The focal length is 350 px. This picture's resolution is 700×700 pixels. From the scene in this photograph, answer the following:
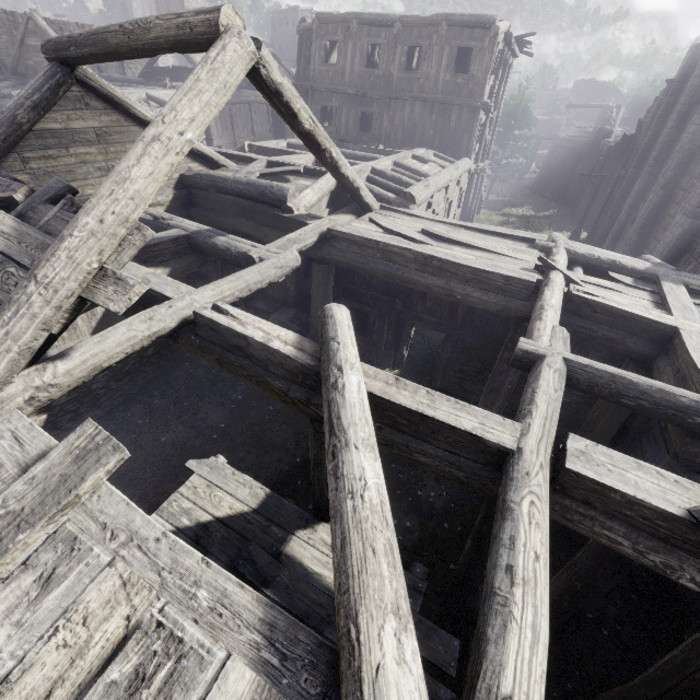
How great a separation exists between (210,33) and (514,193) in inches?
1595

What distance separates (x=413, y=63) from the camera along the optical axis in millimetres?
18500

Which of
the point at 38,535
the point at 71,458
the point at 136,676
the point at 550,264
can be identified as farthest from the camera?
the point at 550,264

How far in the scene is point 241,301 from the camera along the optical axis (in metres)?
9.81

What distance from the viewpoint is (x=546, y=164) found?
1452 inches

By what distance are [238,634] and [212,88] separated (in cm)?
531

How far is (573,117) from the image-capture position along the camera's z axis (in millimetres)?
54469

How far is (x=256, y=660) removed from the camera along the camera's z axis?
1982mm

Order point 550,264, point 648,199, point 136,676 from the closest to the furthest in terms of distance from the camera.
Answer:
1. point 136,676
2. point 550,264
3. point 648,199

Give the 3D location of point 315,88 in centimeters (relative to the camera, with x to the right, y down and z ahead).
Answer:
(-186, -1414, 1889)

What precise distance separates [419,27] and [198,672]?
2202 centimetres

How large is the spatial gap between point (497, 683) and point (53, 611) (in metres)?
2.63

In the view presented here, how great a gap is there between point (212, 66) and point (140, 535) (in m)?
4.97

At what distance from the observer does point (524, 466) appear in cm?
311

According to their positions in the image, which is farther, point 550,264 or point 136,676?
point 550,264

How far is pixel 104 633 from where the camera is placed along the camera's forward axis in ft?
6.72

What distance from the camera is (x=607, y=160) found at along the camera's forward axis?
28.2 meters

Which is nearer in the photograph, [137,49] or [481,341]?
[137,49]

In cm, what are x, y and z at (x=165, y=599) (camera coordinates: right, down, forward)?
(-114, 154, 216)

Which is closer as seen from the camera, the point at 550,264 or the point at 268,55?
the point at 268,55

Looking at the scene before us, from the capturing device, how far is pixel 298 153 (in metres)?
12.3

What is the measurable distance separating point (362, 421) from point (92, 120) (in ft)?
28.6

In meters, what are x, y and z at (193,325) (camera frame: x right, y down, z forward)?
(-2.24, -0.35, 4.99)
